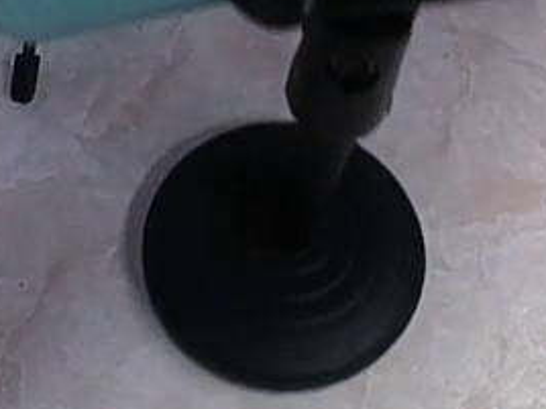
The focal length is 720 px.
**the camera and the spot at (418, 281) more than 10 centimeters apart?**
Yes.

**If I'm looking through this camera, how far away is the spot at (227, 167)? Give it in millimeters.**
About 292 millimeters.

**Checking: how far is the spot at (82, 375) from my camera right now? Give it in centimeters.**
It's 27.0 centimeters away.

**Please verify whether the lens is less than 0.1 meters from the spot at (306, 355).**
No.

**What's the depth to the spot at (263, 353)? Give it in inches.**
Around 10.6 inches.

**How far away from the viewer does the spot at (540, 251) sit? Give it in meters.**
Around 0.311 meters.

